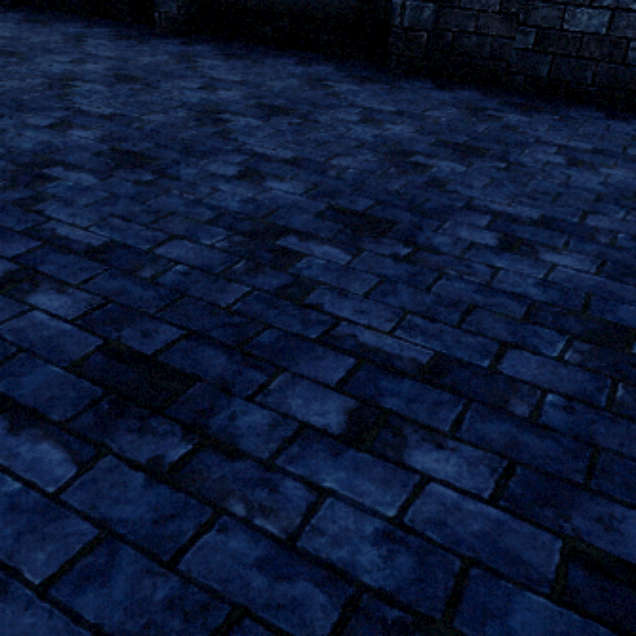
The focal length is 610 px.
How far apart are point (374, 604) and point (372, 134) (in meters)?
3.57

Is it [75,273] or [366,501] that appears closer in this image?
[366,501]

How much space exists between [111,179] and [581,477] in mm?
2725

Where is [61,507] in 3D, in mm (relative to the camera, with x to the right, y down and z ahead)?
(-610, 456, 1436)

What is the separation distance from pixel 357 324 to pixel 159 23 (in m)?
6.57

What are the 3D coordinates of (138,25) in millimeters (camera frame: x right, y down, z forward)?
(-2214, -3576, 7829)

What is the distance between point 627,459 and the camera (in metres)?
1.66

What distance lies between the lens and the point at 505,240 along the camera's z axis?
288 centimetres

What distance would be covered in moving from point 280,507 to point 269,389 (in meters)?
0.46

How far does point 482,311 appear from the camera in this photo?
7.59ft

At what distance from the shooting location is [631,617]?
1248 millimetres

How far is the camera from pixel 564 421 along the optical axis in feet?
5.86

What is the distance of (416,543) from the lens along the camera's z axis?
1.39 metres

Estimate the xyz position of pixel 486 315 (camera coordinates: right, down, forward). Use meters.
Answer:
(0.64, 0.00, 2.29)

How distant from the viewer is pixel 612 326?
2264 millimetres

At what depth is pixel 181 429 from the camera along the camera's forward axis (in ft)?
5.53

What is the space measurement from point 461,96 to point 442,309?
12.3 ft

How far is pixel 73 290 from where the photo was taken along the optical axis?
2303 mm

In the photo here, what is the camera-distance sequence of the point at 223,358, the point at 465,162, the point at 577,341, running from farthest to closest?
1. the point at 465,162
2. the point at 577,341
3. the point at 223,358

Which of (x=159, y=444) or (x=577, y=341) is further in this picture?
(x=577, y=341)

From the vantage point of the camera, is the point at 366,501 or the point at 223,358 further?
the point at 223,358

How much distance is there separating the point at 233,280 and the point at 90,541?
1.26 m

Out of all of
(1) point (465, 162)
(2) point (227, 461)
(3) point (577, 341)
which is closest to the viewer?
(2) point (227, 461)
